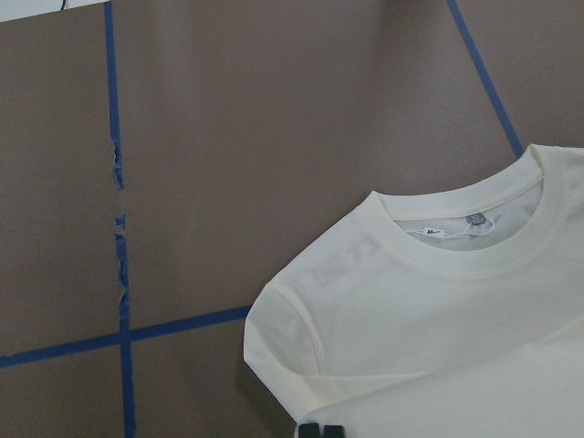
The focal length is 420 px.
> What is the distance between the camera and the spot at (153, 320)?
379mm.
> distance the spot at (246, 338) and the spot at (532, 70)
Roughly 402mm.
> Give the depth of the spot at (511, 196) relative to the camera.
400mm from the camera.
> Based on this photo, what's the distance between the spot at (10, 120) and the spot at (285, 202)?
320mm
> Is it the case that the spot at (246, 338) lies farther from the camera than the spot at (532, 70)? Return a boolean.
False
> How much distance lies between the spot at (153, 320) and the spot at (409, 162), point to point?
Estimated: 283mm.
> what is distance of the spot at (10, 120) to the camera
Close to 463mm.
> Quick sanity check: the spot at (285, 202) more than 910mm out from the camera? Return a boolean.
False
